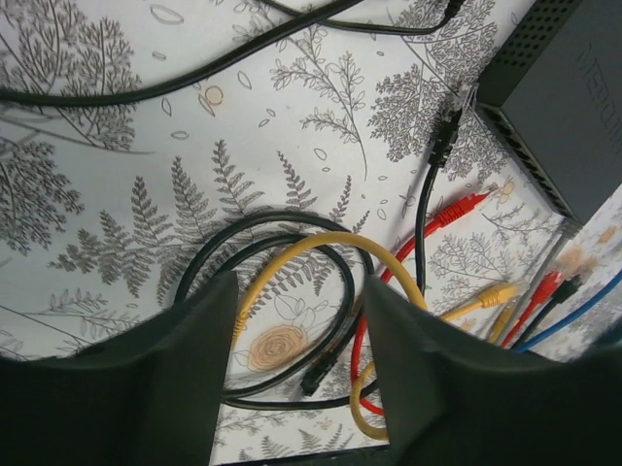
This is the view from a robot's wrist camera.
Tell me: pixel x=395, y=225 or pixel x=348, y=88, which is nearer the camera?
pixel x=348, y=88
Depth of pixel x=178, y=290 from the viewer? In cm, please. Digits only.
18.9
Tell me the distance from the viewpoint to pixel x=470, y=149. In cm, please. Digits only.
23.0
